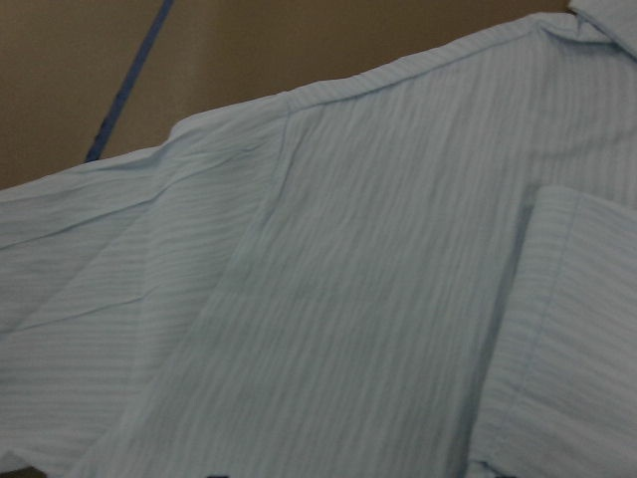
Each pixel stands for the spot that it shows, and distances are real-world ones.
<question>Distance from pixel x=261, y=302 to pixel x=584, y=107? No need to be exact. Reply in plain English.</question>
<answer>As the crow flies, pixel x=584, y=107 to pixel x=261, y=302 is 175 mm.</answer>
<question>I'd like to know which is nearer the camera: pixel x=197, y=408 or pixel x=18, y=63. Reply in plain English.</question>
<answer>Of pixel x=197, y=408 and pixel x=18, y=63, the shallower in depth is pixel x=197, y=408.</answer>
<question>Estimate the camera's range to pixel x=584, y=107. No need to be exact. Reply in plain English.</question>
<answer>Pixel x=584, y=107 is at a depth of 212 mm.</answer>
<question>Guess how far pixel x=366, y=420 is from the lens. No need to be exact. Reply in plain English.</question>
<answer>The z-distance from the camera to pixel x=366, y=420 is 179 mm.</answer>
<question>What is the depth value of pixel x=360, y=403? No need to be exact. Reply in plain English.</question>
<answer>The range from the camera to pixel x=360, y=403 is 183 mm.</answer>
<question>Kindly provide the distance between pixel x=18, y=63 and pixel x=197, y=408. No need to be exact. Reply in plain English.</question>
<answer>As the crow flies, pixel x=18, y=63 to pixel x=197, y=408 is 309 mm.</answer>
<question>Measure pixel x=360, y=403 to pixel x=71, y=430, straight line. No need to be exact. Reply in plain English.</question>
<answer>As the crow flies, pixel x=360, y=403 to pixel x=71, y=430 is 134 mm.</answer>
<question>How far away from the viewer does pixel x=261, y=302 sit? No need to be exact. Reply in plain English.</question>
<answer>The distance from the camera to pixel x=261, y=302 is 212 mm.</answer>
